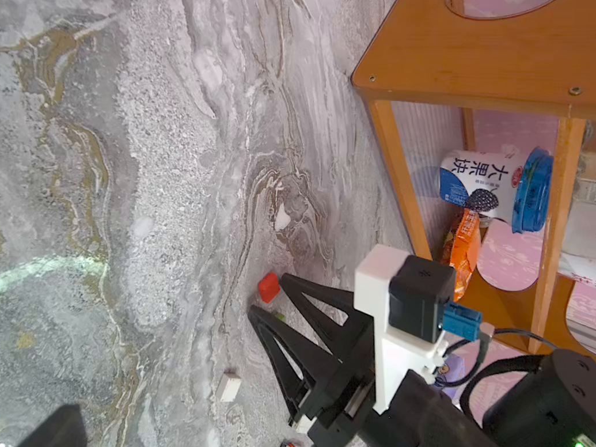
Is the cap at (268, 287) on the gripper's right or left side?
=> right
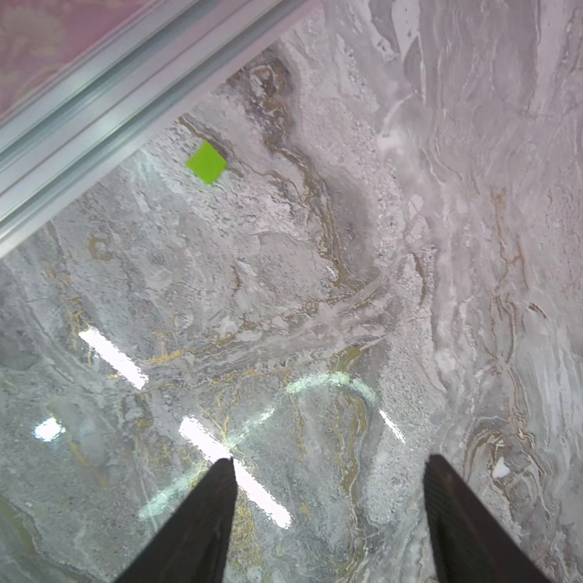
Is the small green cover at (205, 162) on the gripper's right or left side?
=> left
